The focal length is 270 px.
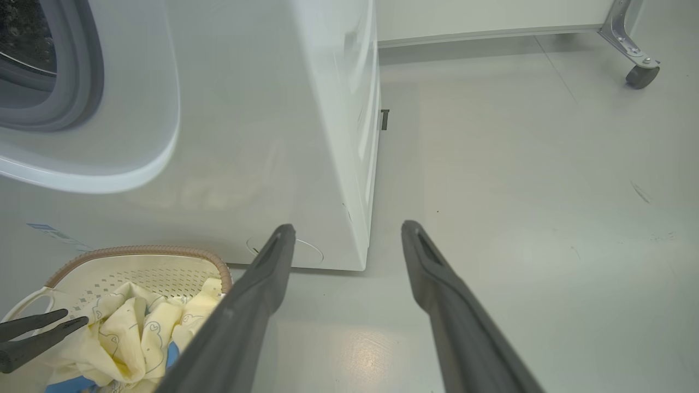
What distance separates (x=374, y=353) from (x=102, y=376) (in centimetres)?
33.7

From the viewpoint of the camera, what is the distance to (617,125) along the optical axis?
527mm

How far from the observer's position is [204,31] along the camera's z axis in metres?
0.144

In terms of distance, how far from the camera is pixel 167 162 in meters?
0.244

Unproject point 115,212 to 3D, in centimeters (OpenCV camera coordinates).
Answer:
(-29.7, 2.5, 34.0)

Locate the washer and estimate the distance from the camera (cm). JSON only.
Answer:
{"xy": [262, 136], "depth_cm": 20.1}

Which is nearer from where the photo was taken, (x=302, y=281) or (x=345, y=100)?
(x=345, y=100)

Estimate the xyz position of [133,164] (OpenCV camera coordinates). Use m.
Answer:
(-0.225, -0.031, 0.280)

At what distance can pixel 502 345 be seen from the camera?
0.062 metres

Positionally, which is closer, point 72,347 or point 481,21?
point 72,347

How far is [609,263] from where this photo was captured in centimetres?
37.2

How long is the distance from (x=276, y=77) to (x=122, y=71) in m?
0.127

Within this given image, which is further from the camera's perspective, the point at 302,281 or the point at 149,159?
the point at 302,281

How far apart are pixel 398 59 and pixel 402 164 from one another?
0.447 metres

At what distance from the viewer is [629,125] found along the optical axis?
1.707 feet

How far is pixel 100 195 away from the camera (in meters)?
0.306

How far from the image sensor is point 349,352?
14.12 inches

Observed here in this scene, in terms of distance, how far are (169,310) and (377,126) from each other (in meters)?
0.483
